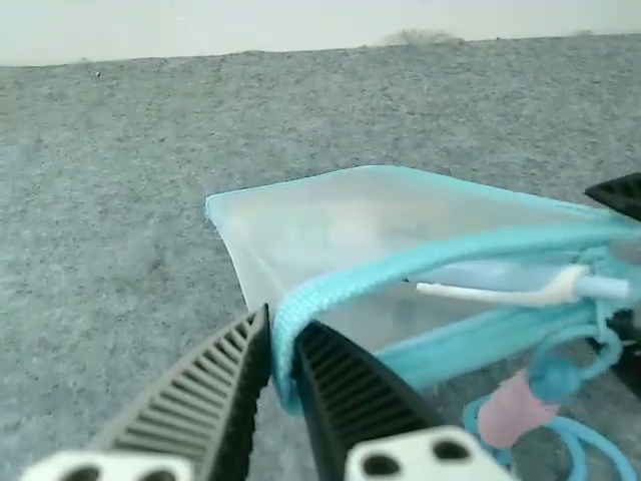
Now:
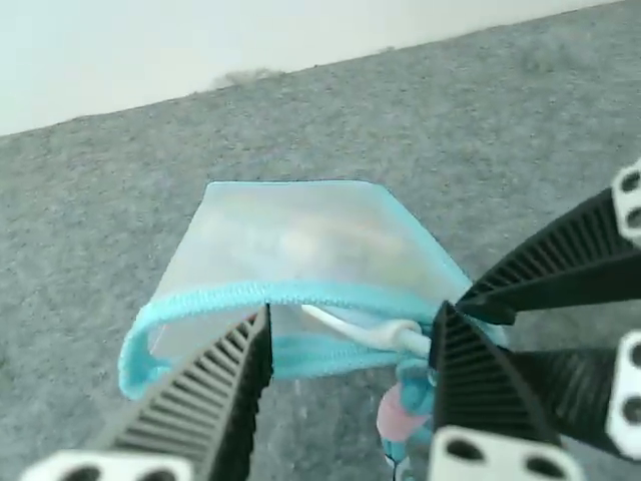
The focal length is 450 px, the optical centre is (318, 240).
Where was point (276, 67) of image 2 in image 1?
[455, 33]
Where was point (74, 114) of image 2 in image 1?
[247, 48]
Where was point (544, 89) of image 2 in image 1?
out of view
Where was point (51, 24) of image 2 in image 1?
out of view
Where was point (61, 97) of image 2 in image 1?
[241, 28]
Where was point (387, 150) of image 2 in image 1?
[566, 144]
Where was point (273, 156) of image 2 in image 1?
[438, 126]
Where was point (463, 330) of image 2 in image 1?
on the gripper
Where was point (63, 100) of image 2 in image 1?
[242, 32]
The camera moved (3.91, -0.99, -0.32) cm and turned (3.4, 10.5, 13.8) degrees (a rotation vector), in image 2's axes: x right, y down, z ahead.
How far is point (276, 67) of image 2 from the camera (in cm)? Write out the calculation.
Match in image 1: (455, 33)
Lens distortion: small
Corrected for the turn = (455, 33) rotated by (-3.4, -10.5, -13.8) degrees = (320, 54)
Parallax in x = 320 − 276 = 44 px
Pixels from centre = 320 − 318 = 2 px
Depth = (focal length × move right − pixels from centre × move ahead) ÷ parallax = (450 × 3.91 − 2 × (-0.32)) ÷ 44 = (1759.5 − (-0.64)) ÷ 44 = 1760.14 ÷ 44 = 40.0 cm
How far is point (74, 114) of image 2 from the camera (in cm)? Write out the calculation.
Match in image 1: (247, 48)
Lens distortion: small
Corrected for the turn = (247, 48) rotated by (-3.4, -10.5, -13.8) degrees = (119, 102)
Parallax in x = 119 − 74 = 45 px
Pixels from centre = 119 − 318 = -199 px
Depth = (focal length × move right − pixels from centre × move ahead) ÷ parallax = (450 × 3.91 − (-199) × (-0.32)) ÷ 45 = (1759.5 − 63.68) ÷ 45 = 1695.82 ÷ 45 = 37.7 cm
